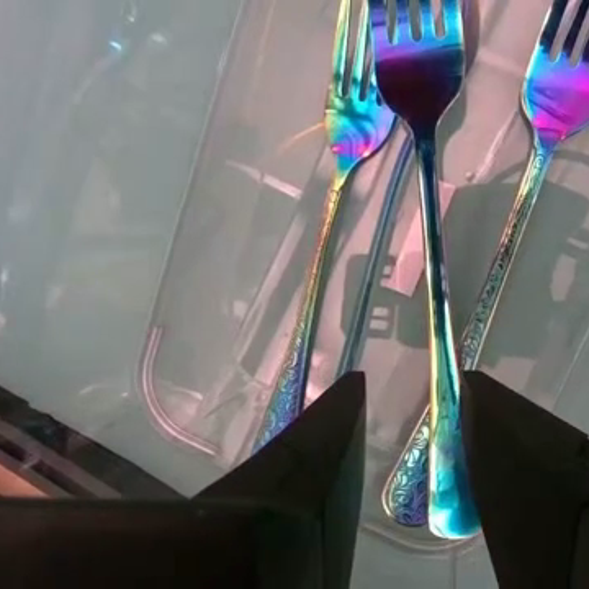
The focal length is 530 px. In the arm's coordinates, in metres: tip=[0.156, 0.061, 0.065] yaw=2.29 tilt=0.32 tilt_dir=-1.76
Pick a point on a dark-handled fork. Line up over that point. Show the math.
Dark-handled fork: pixel (419, 54)
Going straight down, the gripper lands at: (433, 338)
Error right in the image: about -0.004 m
Error up in the image: about 0.088 m
Image right, in the arm's axes = (cos(yaw), sin(yaw)) = (cos(2.29), sin(2.29)) = (-0.659, 0.752)
Image up, in the arm's axes = (-sin(yaw), cos(yaw)) = (-0.752, -0.659)
Move = error right * image right + error up * image up = -0.004 * (-0.659, 0.752) + 0.088 * (-0.752, -0.659) = (-0.064, -0.061) m
Goal = tip + move = (0.156, 0.061) + (-0.064, -0.061) = (0.092, 0.000) m
Length of the move = sqrt((-0.064)^2 + (-0.061)^2) = 0.088 m
Lined up to begin with (within 0.02 m)? 0.088 >= 0.02, so no
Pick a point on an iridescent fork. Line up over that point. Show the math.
Iridescent fork: pixel (565, 80)
Going straight down, the gripper lands at: (433, 338)
Error right in the image: about 0.039 m
Error up in the image: about 0.079 m
Image right, in the arm's axes = (cos(yaw), sin(yaw)) = (cos(2.29), sin(2.29)) = (-0.659, 0.752)
Image up, in the arm's axes = (-sin(yaw), cos(yaw)) = (-0.752, -0.659)
Move = error right * image right + error up * image up = 0.039 * (-0.659, 0.752) + 0.079 * (-0.752, -0.659) = (-0.085, -0.023) m
Goal = tip + move = (0.156, 0.061) + (-0.085, -0.023) = (0.071, 0.038) m
Length of the move = sqrt((-0.085)^2 + (-0.023)^2) = 0.088 m
Lined up to begin with (within 0.02 m)? 0.088 >= 0.02, so no
